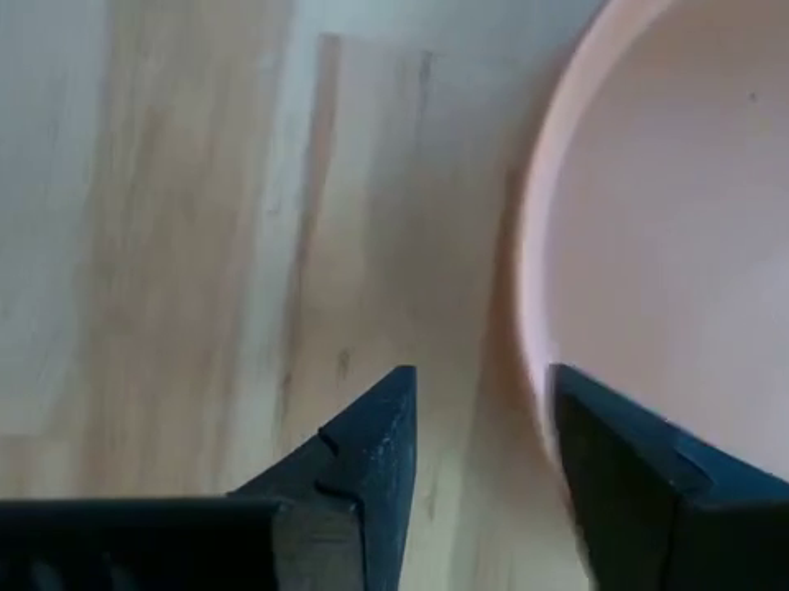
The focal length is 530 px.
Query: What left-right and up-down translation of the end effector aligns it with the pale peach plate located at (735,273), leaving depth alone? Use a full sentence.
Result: For a straight-on approach to the pale peach plate, shift the end effector 6.8 cm right and 1.2 cm up.
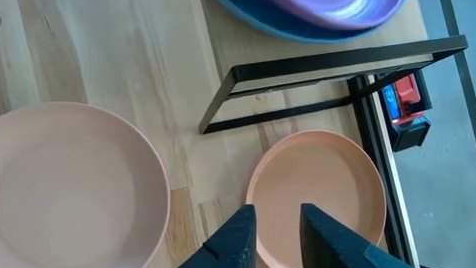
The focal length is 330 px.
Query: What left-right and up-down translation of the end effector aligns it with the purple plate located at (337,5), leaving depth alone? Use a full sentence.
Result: For a straight-on approach to the purple plate located at (337,5), shift the end effector 5.3 cm right and 8.0 cm up.
